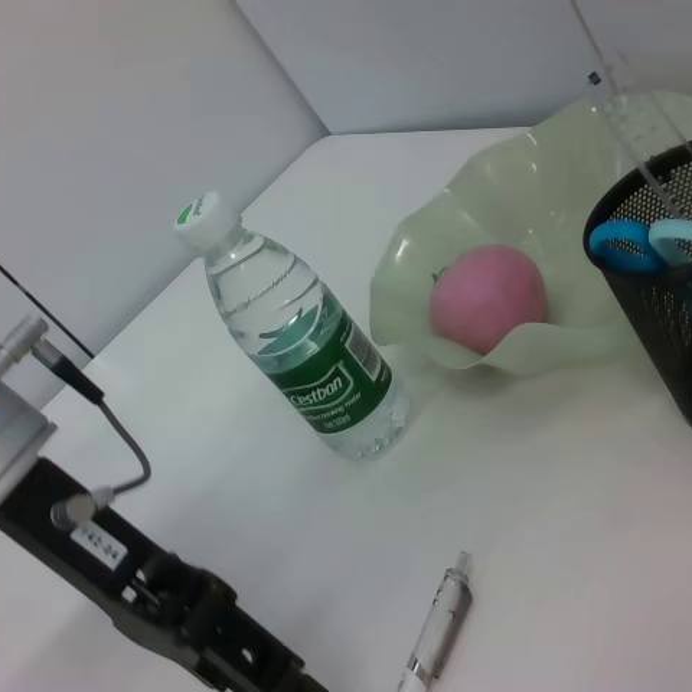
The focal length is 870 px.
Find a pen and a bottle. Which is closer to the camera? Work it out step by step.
Pen: at (437, 632), depth ≈ 39.4 cm
Bottle: at (297, 335), depth ≈ 47.0 cm
Compare the depths: 39.4 < 47.0
Closer to the camera: pen
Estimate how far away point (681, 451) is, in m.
0.387
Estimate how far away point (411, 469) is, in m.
0.488
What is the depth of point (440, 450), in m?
0.484
